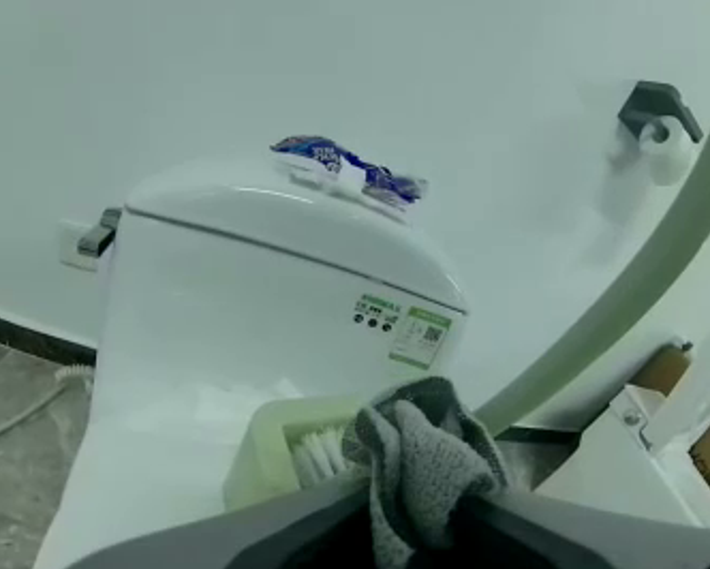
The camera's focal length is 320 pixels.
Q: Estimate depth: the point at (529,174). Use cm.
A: 57.4 centimetres
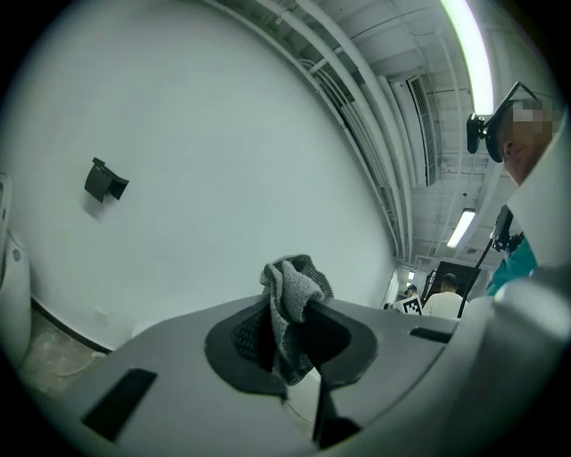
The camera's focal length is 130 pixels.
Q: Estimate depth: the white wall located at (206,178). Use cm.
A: 59.0 centimetres
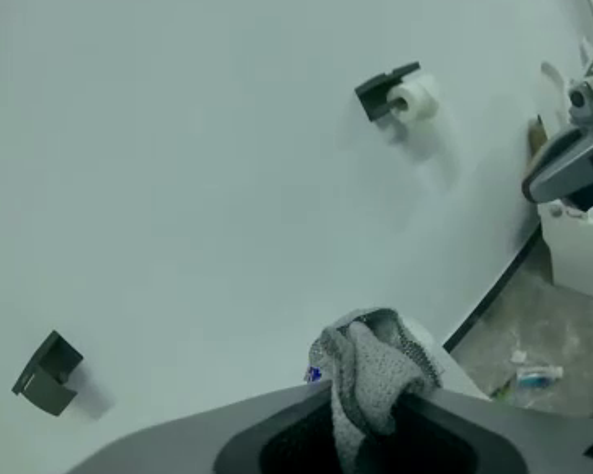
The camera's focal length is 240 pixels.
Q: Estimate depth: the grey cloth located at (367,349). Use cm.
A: 9.1 centimetres
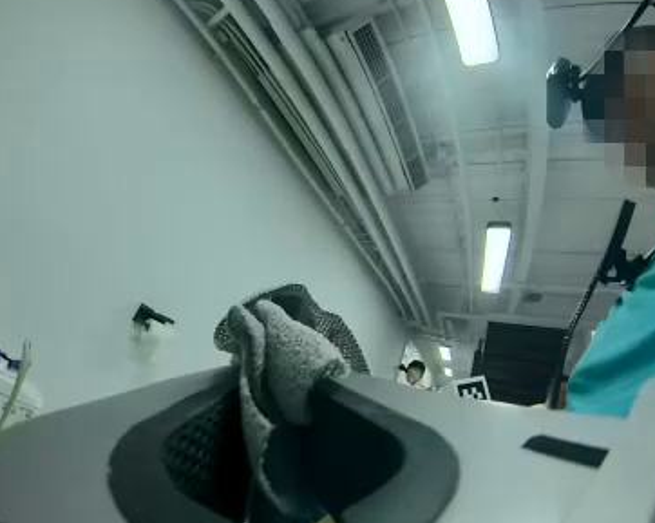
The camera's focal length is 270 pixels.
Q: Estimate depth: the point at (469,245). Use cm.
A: 257.8 centimetres
